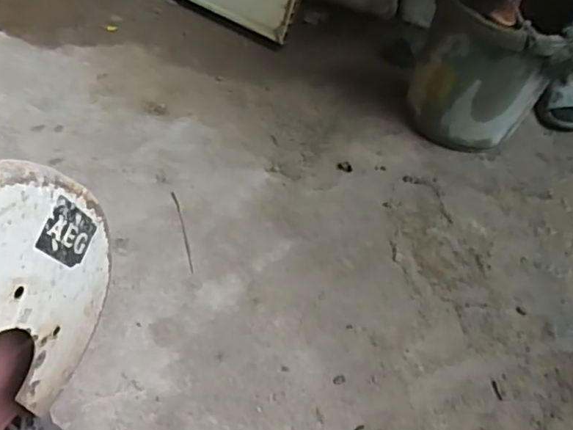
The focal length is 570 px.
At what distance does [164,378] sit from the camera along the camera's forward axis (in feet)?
2.859

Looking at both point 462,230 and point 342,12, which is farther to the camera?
point 342,12

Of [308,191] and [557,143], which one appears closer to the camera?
[308,191]

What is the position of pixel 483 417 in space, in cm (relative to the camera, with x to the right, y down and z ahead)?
(31.5, 32.7, 92.7)

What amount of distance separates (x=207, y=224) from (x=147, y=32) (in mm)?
708

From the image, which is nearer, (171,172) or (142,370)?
(142,370)

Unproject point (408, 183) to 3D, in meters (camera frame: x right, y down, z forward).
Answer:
(0.266, -0.067, 1.292)

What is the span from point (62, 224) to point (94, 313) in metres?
0.160

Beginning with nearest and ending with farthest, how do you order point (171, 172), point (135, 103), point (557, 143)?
point (171, 172) < point (135, 103) < point (557, 143)

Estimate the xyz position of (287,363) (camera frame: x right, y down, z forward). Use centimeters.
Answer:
(0.2, 24.6, 92.4)

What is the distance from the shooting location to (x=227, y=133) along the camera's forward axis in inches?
51.98

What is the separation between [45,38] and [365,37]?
86.9 centimetres

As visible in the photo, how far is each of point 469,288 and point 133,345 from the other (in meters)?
0.634

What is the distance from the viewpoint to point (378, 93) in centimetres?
146.9

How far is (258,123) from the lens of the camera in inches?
53.35

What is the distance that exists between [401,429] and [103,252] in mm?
567

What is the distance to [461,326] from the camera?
3.451ft

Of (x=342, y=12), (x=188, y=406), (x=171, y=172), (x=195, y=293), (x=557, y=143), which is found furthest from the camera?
(x=342, y=12)

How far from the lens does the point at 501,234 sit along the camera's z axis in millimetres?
1219

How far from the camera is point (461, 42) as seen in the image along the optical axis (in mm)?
1231

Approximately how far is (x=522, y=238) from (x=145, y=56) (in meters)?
1.003

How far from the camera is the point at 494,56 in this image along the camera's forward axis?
3.993ft

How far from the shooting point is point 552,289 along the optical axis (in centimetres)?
115.4
